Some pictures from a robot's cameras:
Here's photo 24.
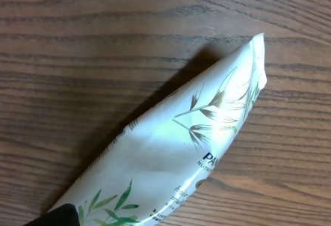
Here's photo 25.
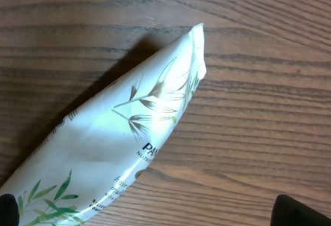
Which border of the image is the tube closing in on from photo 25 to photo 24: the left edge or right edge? Right edge.
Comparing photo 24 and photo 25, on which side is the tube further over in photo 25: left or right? Left.
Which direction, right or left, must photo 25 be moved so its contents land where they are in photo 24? Right.
